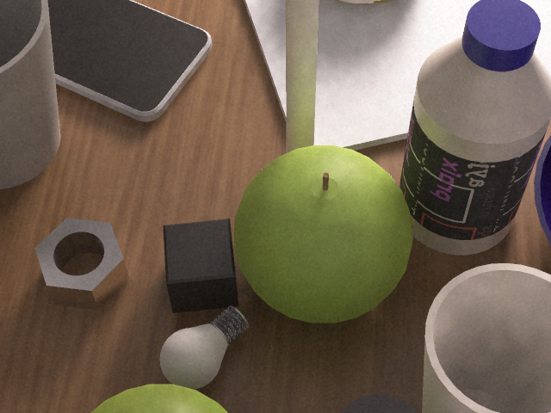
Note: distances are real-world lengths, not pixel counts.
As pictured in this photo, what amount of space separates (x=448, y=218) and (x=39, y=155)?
214 mm

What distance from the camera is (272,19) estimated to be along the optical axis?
57.9 centimetres

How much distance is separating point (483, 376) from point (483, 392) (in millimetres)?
14

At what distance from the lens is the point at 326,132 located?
533 mm

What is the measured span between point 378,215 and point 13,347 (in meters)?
0.188

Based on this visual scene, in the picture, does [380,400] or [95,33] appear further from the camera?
[95,33]

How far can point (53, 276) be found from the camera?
1.540ft

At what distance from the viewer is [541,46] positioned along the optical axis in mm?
565

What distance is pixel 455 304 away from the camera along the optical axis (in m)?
0.386

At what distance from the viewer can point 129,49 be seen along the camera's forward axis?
1.849 feet

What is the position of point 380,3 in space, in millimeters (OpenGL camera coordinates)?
(63, 121, -584)

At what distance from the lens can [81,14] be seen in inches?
22.80

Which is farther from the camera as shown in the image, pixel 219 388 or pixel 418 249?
pixel 418 249

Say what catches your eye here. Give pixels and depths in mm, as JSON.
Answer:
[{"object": "bottle", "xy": [476, 129], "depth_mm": 415}, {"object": "cube", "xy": [200, 265], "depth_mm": 458}]

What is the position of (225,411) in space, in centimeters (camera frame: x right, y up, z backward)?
(-2.0, -8.3, -39.8)

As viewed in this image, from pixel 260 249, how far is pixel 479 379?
0.384 feet

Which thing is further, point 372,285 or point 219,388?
point 219,388

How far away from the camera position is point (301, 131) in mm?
493
